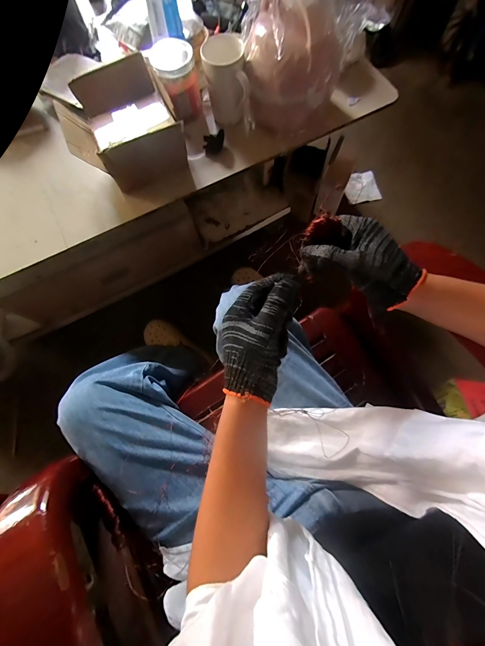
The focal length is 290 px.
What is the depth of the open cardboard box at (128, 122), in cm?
55.6
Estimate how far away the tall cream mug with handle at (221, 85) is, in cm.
57.4
